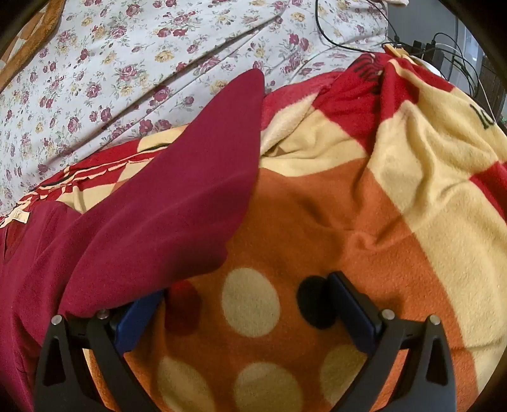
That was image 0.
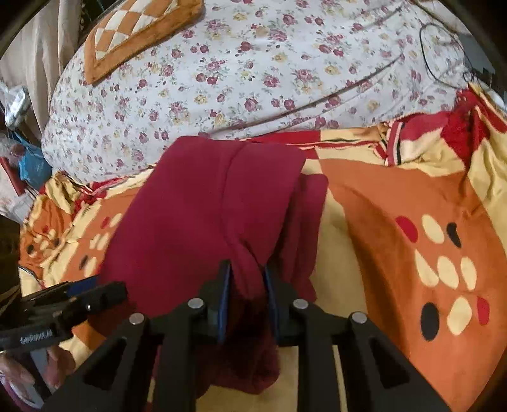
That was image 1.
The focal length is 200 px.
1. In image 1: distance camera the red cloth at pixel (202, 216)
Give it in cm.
Around 15.3 centimetres.
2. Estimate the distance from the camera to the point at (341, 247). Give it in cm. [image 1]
15.3 centimetres or so.
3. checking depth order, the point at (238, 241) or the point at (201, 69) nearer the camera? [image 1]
It's the point at (238, 241).
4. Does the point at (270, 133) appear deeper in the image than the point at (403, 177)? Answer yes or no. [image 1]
Yes
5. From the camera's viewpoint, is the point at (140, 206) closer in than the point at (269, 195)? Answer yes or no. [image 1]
No
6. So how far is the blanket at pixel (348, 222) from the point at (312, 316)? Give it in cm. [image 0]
It's about 7.1 centimetres.
